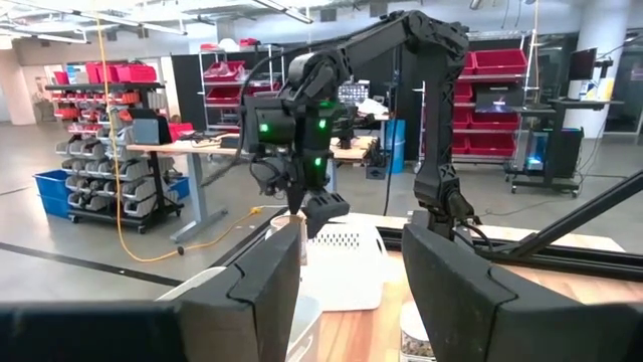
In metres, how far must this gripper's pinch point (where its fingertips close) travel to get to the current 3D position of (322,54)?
0.37

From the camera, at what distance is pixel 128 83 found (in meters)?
2.51

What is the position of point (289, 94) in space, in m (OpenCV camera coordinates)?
(-0.047, -0.122, 0.441)

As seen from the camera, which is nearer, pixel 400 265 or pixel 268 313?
pixel 268 313

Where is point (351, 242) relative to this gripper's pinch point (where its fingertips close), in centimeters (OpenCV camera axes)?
(4.1, 9.2, 50.7)

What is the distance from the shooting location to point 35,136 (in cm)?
492.9

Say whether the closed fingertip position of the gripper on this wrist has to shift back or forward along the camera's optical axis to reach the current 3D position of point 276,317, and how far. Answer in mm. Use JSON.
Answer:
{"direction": "back", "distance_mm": 34}

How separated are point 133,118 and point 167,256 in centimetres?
109.1

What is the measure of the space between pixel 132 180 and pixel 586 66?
4.57 metres

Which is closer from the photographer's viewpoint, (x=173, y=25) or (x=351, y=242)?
(x=351, y=242)

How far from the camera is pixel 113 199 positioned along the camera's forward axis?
2868mm

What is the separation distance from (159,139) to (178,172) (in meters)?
1.07

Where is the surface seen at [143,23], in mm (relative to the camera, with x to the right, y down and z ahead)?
(-2732, -2418, 4860)

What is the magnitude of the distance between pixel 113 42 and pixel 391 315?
20.106ft

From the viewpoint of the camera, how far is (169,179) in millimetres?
3185

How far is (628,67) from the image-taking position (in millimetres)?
3747

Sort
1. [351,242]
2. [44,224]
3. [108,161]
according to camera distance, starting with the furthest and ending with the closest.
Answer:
1. [44,224]
2. [108,161]
3. [351,242]

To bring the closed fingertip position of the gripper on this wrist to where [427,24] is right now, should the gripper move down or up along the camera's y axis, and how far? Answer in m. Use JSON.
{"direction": "up", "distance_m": 0.270}

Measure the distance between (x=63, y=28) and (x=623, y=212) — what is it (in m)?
7.21

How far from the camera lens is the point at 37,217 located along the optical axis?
3.15m

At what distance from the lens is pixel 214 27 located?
5.12m

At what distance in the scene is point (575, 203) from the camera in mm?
3218

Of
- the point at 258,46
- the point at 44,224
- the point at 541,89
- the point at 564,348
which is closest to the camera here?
the point at 564,348

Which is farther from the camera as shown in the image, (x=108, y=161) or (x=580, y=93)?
(x=580, y=93)

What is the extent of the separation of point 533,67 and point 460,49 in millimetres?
4263

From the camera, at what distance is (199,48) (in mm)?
5132

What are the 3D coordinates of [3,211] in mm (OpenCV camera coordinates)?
(-3275, 283, 3293)
